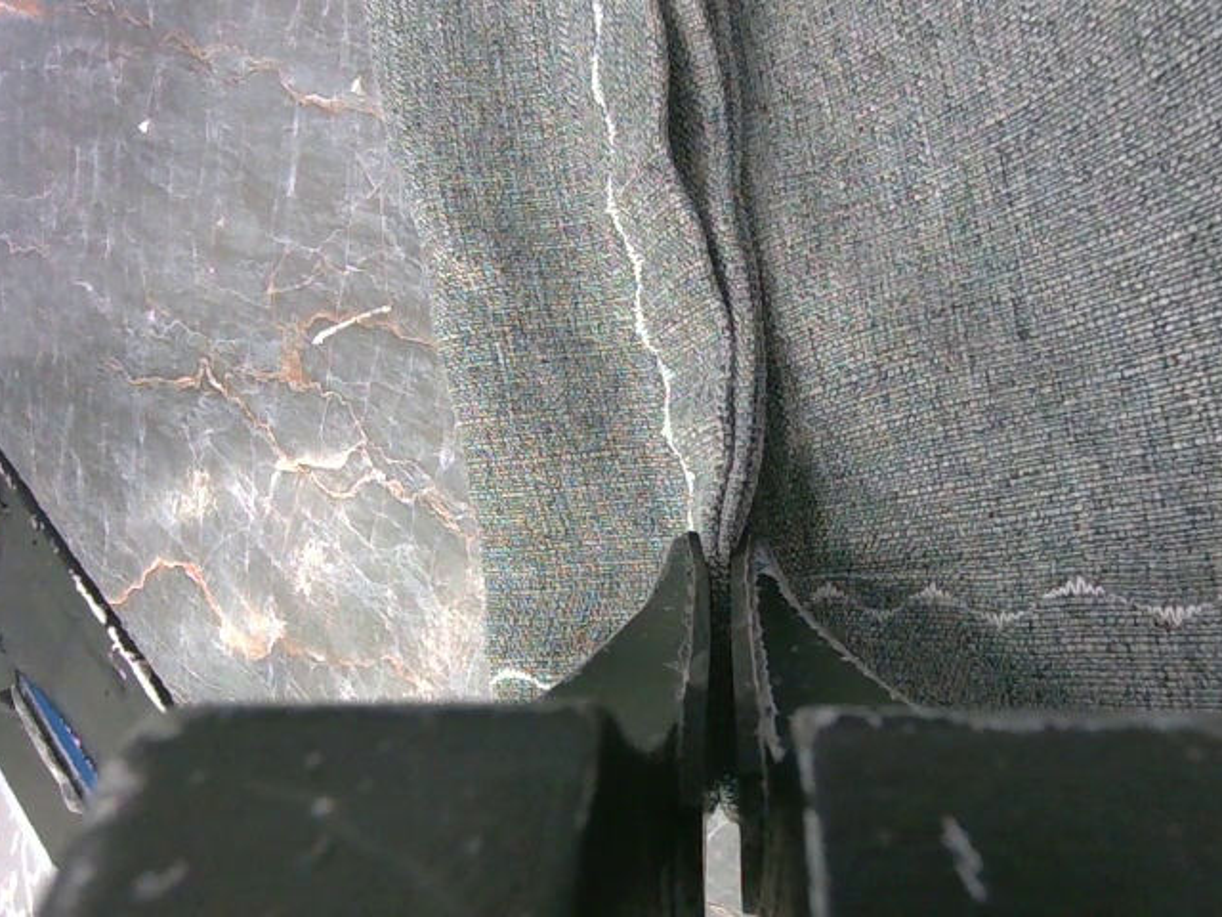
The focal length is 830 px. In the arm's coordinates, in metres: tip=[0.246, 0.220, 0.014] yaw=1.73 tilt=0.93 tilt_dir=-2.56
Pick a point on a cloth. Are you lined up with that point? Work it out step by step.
Cloth: at (1028, 243)
Spot straight below the gripper: (745, 548)
Error right in the image ≈ 0.051 m
Error up in the image ≈ 0.052 m
Image right, in the arm's axes = (cos(yaw), sin(yaw)) = (cos(1.73), sin(1.73)) = (-0.159, 0.987)
Image up, in the arm's axes = (-sin(yaw), cos(yaw)) = (-0.987, -0.159)
Move = error right × image right + error up × image up = 0.051 × (-0.159, 0.987) + 0.052 × (-0.987, -0.159) = (-0.059, 0.042) m
New position = tip + move = (0.246, 0.220) + (-0.059, 0.042) = (0.187, 0.262) m
Distance to move = √((-0.059)² + 0.042²) = 0.072 m
Lined up (within 0.02 m)? 0.072 ≥ 0.02, so no
